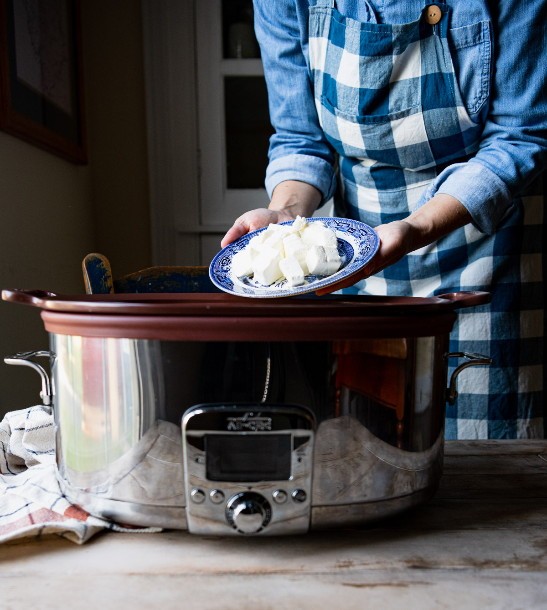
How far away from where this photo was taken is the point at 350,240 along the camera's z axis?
0.69 m

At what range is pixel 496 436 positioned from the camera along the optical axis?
97cm

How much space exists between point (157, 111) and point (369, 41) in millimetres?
1183

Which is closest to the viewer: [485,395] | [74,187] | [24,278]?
[485,395]

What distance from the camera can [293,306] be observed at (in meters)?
0.42

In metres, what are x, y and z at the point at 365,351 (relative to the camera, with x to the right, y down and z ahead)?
(0.08, 0.04, 0.44)

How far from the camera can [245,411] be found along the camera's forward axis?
433 mm

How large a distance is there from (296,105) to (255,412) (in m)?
0.75

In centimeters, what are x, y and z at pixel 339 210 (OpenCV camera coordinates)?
(14, -21, 114)

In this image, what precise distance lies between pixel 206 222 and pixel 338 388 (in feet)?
5.33

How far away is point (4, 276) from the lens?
49.4 inches

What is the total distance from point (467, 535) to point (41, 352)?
0.44 meters

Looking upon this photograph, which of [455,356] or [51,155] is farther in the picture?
[51,155]

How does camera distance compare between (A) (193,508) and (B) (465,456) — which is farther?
(B) (465,456)

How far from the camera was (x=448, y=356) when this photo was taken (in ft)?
1.70

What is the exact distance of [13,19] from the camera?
130 cm

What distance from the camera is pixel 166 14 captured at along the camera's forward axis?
183 cm

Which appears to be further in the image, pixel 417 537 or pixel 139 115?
pixel 139 115

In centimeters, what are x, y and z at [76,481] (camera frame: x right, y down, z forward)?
(-18, 16, 48)

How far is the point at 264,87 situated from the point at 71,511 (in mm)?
1760

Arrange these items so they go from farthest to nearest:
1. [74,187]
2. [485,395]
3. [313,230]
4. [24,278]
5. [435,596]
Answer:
[74,187] → [24,278] → [485,395] → [313,230] → [435,596]

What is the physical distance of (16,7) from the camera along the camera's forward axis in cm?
131

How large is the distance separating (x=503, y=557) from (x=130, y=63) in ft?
6.25
